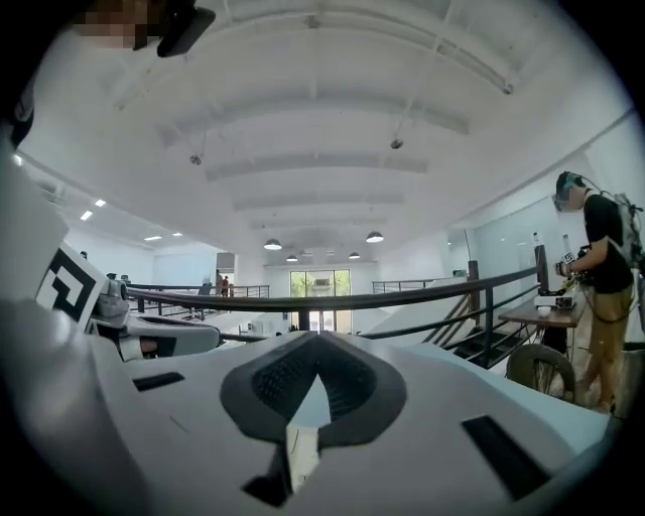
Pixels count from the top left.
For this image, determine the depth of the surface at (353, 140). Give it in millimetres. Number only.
2630

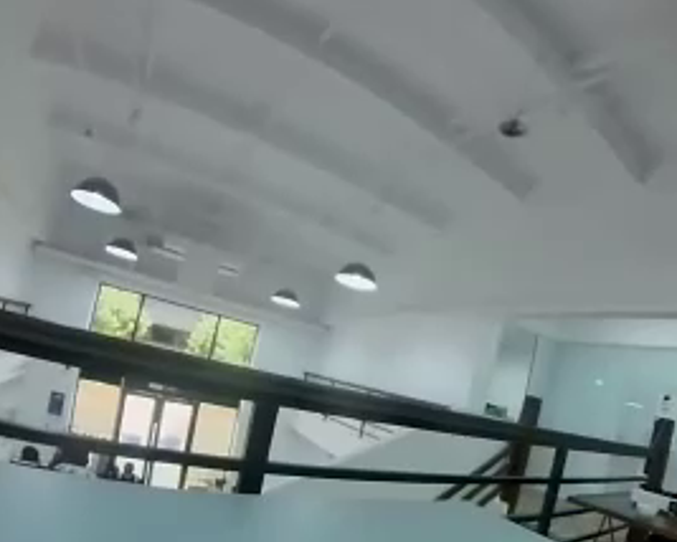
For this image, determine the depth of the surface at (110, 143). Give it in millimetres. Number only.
4982

